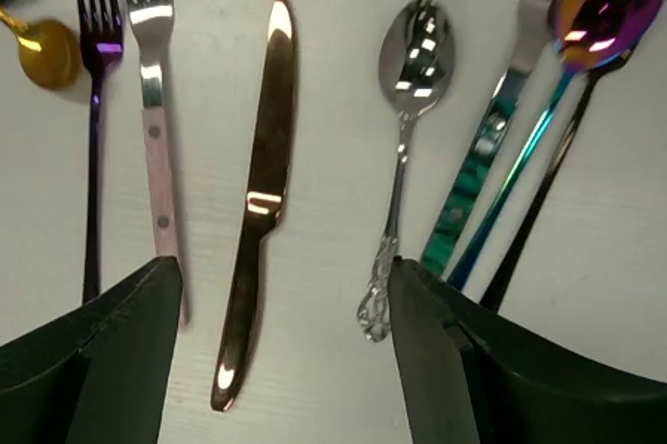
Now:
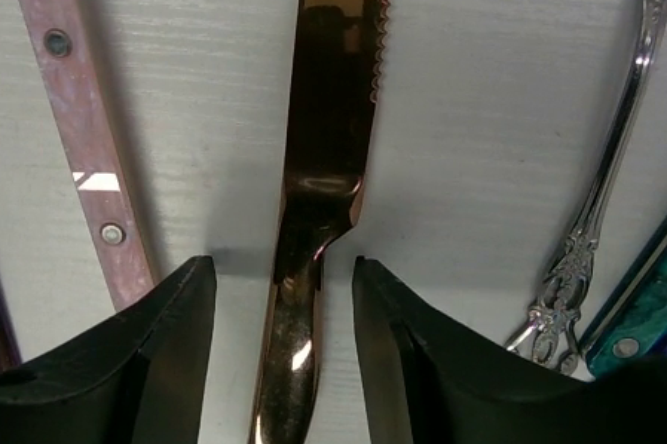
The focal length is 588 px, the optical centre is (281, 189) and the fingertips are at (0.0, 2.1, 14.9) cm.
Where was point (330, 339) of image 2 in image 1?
[266, 294]
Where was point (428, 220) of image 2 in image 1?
[315, 227]
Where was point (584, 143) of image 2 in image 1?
[384, 191]
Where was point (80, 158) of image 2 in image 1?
[154, 184]
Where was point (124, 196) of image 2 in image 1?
[171, 203]
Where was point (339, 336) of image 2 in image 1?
[271, 292]
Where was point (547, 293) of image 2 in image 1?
[377, 271]
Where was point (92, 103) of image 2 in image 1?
[164, 159]
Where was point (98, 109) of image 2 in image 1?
[166, 162]
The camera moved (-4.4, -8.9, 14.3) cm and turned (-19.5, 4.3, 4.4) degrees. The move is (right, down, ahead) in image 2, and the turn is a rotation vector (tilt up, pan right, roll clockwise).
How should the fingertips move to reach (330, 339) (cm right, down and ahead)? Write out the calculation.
Same point in image 1: (266, 294)
Lens distortion: small
With the camera's turn undone = (266, 294) rotated by (19.5, -4.3, -4.4) degrees = (222, 95)
Shift in y = 95 - 339 = -244 px
Pixels from centre = 95 - 189 = -94 px
Depth = (focal length * move down - pixels from centre * move ahead) / shift = (588 * (-8.9) - (-94) * 14.3) / (-244) = (-5233.2 - (-1344.2)) / (-244) = -3889 / (-244) = 15.9 cm
Right of the camera = (x - centre x) * depth / focal length = (330 - 281) * 15.9 / 588 = 1.3 cm
Down from the camera = (y - centre y) * depth / focal length = (339 - 189) * 15.9 / 588 = 4.1 cm
From the fingertips = (right, down, depth) - fingertips = (1.3, 4.1, 15.9) - (0.0, 2.1, 14.9) = (1.3, 2.0, 1.0) cm
Between the fingers? no
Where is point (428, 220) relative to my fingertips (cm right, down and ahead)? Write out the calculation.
Same point in image 1: (315, 227)
Lens distortion: small
With the camera's turn undone = (315, 227) rotated by (19.5, -4.3, -4.4) degrees = (266, 22)
Shift in y = 22 - 220 = -198 px
Pixels from centre = 22 - 189 = -167 px
Depth = (focal length * move down - pixels from centre * move ahead) / shift = (588 * (-8.9) - (-167) * 14.3) / (-198) = (-5233.2 - (-2388.1)) / (-198) = -2845.1 / (-198) = 14.4 cm
Right of the camera = (x - centre x) * depth / focal length = (428 - 281) * 14.4 / 588 = 3.6 cm
Down from the camera = (y - centre y) * depth / focal length = (220 - 189) * 14.4 / 588 = 0.8 cm
From the fingertips = (right, down, depth) - fingertips = (3.6, 0.8, 14.4) - (0.0, 2.1, 14.9) = (3.6, -1.3, -0.5) cm
Between the fingers? maybe
